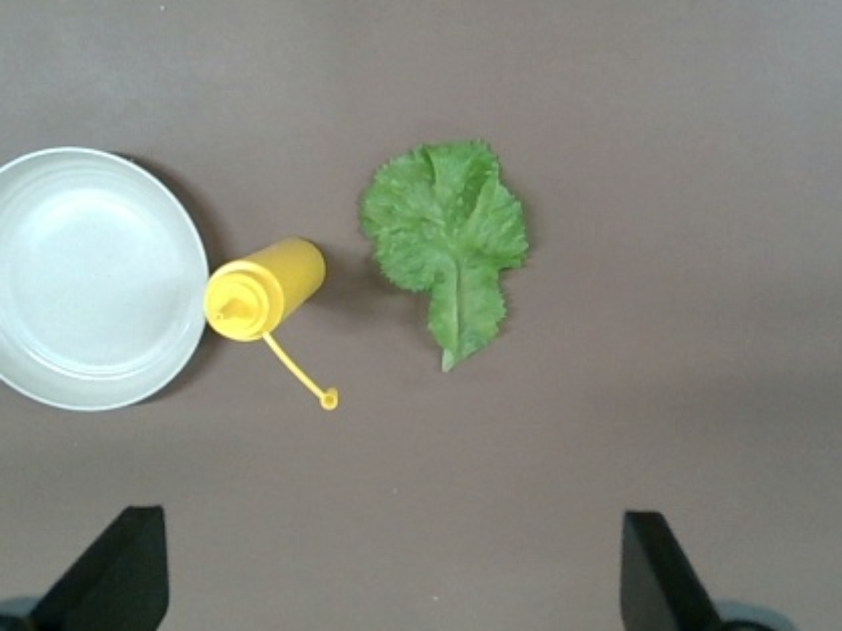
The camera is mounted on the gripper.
Q: In a mirror-image copy of the picture, is the yellow squeeze bottle at x=254, y=294 farther right than the green lettuce leaf?
A: Yes
Q: Sweeping across the picture rightward, which of the green lettuce leaf or the yellow squeeze bottle at x=254, y=294 gets touched last?
A: The green lettuce leaf
